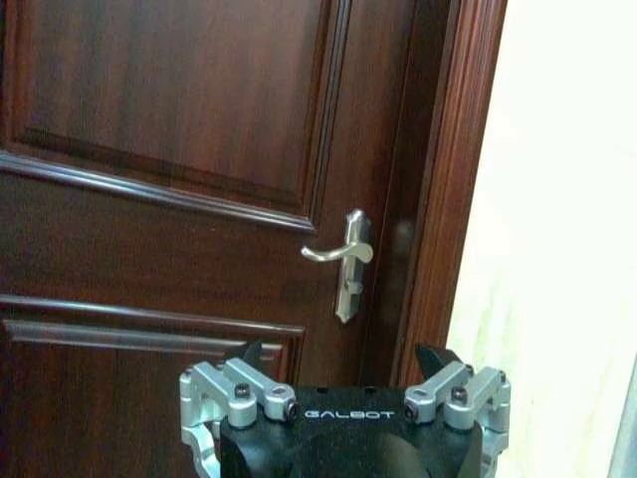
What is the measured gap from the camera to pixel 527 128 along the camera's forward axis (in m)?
0.49

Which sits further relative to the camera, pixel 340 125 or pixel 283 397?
pixel 340 125

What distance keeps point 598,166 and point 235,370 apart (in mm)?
667

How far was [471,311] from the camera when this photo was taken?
0.50 meters

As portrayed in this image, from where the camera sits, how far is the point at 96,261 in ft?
1.41

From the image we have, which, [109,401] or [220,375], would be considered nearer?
[220,375]

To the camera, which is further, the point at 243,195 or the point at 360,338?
the point at 360,338

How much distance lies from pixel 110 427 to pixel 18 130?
0.32 m

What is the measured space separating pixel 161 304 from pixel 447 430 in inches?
17.31

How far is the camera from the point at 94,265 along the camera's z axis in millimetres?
429

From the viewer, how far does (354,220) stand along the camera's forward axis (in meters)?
0.52

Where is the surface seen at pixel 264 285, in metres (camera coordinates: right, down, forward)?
(-0.091, 0.049, 0.497)

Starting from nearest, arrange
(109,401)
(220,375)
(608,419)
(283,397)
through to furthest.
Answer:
(283,397), (220,375), (109,401), (608,419)

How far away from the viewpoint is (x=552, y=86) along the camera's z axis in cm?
49.8

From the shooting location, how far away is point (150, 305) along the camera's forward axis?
17.90 inches

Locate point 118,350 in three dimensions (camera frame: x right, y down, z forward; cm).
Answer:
(-28.7, 11.3, 45.0)

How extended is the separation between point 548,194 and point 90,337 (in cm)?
71.0

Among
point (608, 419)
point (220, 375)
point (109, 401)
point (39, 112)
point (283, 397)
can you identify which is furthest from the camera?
point (608, 419)

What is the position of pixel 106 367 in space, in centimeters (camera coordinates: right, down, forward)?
(-30.5, 13.2, 44.9)

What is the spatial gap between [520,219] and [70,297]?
66.1cm

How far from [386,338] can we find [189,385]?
39.0 centimetres

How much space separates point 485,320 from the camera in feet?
1.69

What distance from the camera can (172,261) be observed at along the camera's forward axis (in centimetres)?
45.6
